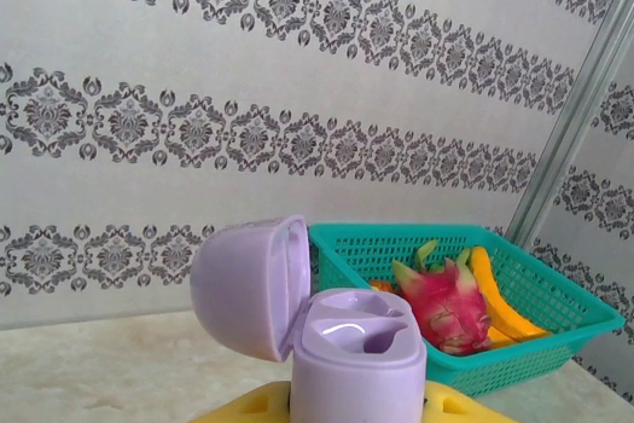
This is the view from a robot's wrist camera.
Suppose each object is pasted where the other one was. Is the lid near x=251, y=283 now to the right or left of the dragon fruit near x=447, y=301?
Right

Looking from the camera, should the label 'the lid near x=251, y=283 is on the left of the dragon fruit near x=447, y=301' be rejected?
No

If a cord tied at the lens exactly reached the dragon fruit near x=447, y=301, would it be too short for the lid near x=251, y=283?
No

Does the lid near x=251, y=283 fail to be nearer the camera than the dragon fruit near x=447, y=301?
No

